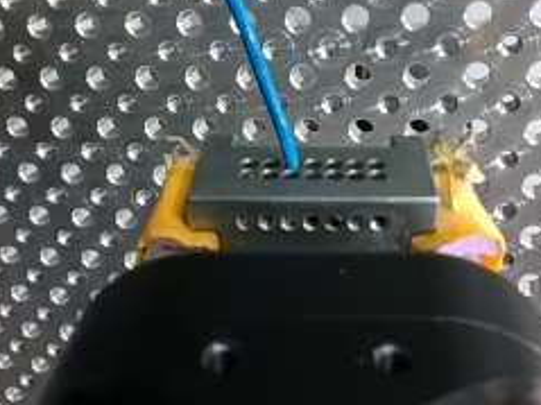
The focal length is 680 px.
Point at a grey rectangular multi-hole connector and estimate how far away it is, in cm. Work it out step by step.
Location: (356, 202)
Opposite edges: (191, 193), (435, 193)
Apparent span = 435 − 191 = 244 px
Physical span ≈ 4.3 cm
Distance = focal length × physical span / apparent span = 680 × 4.3 / 244 = 12.0 cm
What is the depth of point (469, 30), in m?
0.222
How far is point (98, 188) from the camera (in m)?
0.280
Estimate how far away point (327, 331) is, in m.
0.076
